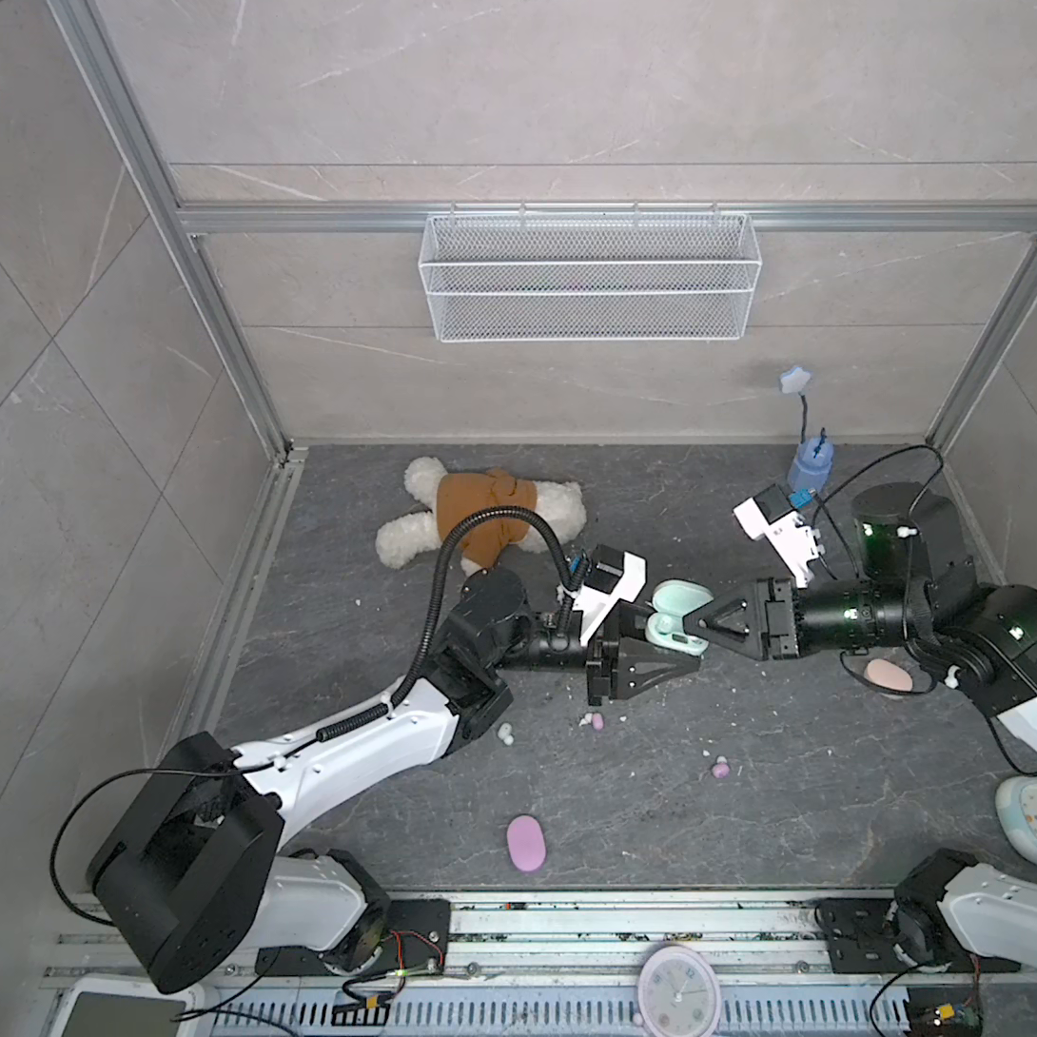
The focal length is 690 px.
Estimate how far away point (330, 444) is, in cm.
125.1
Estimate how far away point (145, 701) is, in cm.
89.1
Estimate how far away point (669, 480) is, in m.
1.179
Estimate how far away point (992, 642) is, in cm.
45.3
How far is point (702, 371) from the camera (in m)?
1.153
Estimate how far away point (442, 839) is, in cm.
81.8
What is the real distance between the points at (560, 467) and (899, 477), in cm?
58.4
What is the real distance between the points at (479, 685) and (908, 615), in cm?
36.1
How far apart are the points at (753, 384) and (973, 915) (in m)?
0.801
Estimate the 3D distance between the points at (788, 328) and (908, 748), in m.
0.627
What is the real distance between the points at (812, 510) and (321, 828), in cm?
67.7
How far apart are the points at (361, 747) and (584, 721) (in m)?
0.439
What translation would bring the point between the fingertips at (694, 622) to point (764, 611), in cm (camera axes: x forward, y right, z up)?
-7.5, 4.3, 2.2
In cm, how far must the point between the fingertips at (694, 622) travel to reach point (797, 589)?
10.2
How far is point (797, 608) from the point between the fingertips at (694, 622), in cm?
10.3
